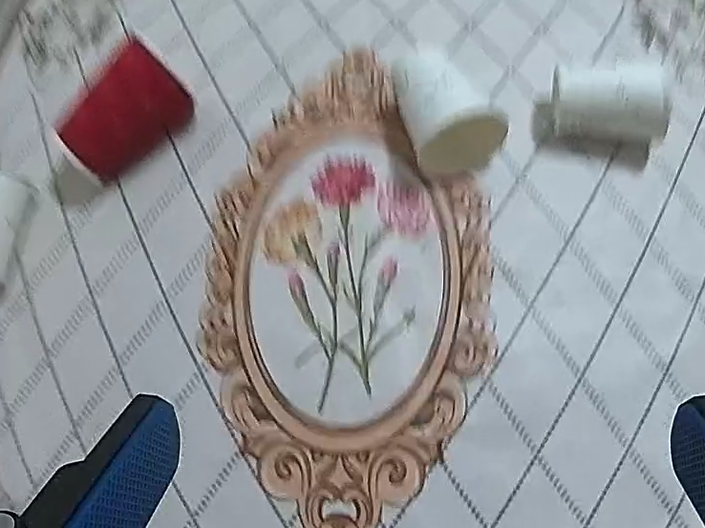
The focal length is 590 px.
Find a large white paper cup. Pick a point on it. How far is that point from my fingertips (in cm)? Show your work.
Where the fingertips would meet: pixel (430, 393), depth ≈ 12.9 cm
Large white paper cup: pixel (454, 128), depth ≈ 42.1 cm
Ahead = object depth − fingertip depth = 42.1 − 12.9 = 29.2 cm
Right of the fingertips ≈ 2.0 cm
Down from the fingertips ≈ -11.1 cm
Distance = √(ahead² + right² + down²) = √(29.2² + 2.0² + (-11.1)²) = 31.3 cm
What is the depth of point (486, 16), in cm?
55.0
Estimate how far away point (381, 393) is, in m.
0.407
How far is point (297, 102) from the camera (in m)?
0.502
